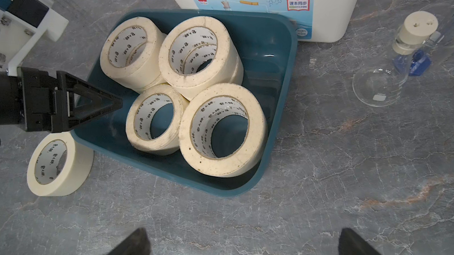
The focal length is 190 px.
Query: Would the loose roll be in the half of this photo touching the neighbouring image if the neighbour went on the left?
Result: yes
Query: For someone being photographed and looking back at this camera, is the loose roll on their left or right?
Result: right
